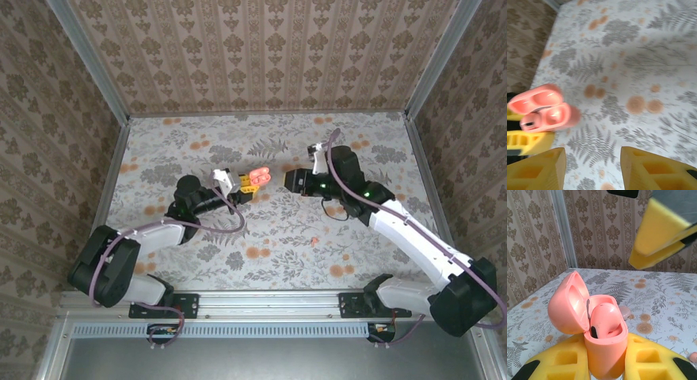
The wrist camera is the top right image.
Question: which way to nudge the arm for the open case located at x=542, y=114, left or right
Answer: left

Question: What distance is the open case located at x=542, y=114 from the camera at (m)? Just the number.
Answer: 0.149

